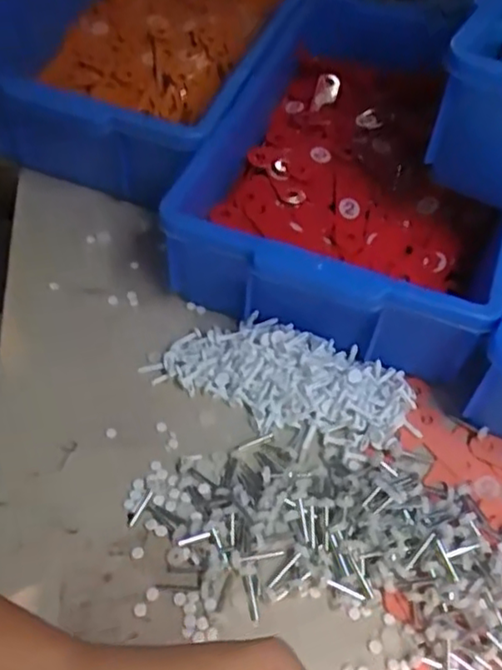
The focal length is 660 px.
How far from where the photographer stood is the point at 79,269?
1.750 feet

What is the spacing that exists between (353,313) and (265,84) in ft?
0.73

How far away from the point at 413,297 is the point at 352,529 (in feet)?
0.50

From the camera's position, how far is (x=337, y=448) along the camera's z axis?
0.45 meters

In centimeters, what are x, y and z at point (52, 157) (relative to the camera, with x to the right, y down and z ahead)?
(-16.5, -14.6, 56.1)

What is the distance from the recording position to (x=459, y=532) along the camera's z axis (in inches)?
15.98

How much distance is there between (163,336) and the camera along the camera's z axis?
497 mm

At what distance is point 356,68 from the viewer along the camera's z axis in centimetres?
63.6

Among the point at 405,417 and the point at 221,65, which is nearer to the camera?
the point at 405,417

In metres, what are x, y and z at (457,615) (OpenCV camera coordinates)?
(0.123, 0.166, 0.376)

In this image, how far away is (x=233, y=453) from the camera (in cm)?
44.8

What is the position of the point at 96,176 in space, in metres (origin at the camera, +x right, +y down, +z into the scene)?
(-0.133, -0.135, 0.578)

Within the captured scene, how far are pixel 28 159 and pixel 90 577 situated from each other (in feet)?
1.19

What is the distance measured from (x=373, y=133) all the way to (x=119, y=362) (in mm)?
300

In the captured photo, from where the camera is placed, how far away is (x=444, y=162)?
1.549 ft

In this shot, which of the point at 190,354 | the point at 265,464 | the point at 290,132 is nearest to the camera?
the point at 265,464

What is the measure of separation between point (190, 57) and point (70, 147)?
170 mm

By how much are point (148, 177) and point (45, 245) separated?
109mm

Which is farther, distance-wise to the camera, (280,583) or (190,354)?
(190,354)

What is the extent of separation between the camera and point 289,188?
53.9 centimetres

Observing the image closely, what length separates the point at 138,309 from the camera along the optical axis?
20.34 inches

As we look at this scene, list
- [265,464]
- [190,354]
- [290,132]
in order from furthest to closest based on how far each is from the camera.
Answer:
[290,132], [190,354], [265,464]

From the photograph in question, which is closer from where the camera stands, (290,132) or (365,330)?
(365,330)
